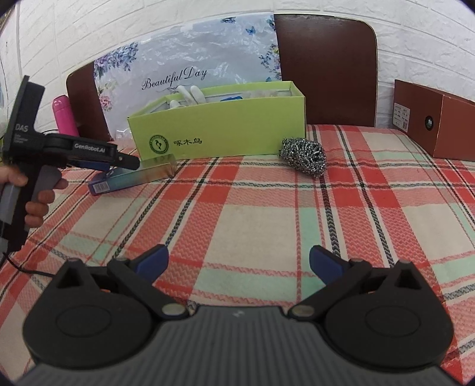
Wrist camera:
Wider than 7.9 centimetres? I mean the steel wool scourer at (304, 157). no
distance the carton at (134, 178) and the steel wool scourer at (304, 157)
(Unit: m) The distance is about 0.236 metres.
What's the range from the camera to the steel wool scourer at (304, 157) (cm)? It's 25.9 centimetres away.
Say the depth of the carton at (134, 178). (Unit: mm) Maybe 295 millimetres.
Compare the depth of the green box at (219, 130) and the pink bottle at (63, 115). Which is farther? It would be the pink bottle.
